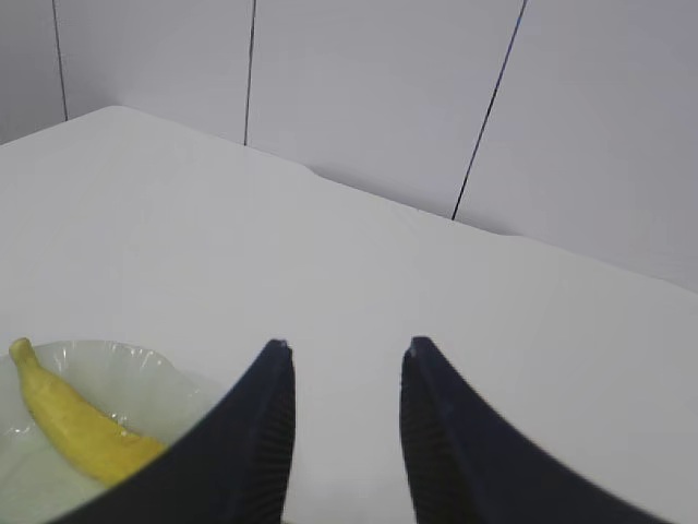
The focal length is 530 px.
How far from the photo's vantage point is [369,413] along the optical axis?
532mm

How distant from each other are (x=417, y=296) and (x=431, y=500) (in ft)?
2.030

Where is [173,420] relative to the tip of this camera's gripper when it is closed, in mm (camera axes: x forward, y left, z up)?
(330, 147, -125)

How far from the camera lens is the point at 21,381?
436 mm

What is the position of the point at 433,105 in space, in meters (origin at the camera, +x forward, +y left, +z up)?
(0.843, -0.130, 0.214)

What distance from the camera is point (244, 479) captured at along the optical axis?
6.8 cm

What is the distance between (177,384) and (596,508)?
0.449 metres

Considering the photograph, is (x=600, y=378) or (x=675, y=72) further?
(x=675, y=72)

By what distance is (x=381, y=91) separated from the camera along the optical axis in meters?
0.864

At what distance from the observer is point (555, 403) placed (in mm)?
582

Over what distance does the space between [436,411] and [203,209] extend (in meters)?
0.754

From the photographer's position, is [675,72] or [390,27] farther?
[390,27]

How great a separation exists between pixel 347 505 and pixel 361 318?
0.781 feet

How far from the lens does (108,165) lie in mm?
863

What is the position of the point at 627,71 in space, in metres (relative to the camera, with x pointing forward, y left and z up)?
(0.727, -0.372, 0.228)

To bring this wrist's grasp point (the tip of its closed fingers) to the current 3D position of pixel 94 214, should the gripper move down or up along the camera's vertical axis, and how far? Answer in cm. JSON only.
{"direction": "up", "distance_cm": 6.2}

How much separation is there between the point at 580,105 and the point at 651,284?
0.964ft

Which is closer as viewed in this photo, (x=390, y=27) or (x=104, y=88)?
(x=390, y=27)

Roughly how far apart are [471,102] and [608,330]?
14.97 inches

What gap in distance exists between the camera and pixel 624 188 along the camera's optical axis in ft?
2.628

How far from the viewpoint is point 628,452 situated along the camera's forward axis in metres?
0.540

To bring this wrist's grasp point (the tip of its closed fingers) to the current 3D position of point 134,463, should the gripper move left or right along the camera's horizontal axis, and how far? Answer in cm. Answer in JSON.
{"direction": "left", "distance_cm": 15.5}

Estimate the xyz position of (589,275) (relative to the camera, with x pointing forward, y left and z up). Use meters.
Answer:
(0.814, -0.360, -0.052)

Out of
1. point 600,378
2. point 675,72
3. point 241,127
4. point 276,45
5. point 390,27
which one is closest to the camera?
point 600,378

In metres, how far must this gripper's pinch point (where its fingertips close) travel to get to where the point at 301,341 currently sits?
0.490

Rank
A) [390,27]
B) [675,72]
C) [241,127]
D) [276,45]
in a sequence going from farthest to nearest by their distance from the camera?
[241,127]
[276,45]
[390,27]
[675,72]

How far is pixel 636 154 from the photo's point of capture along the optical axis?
773 millimetres
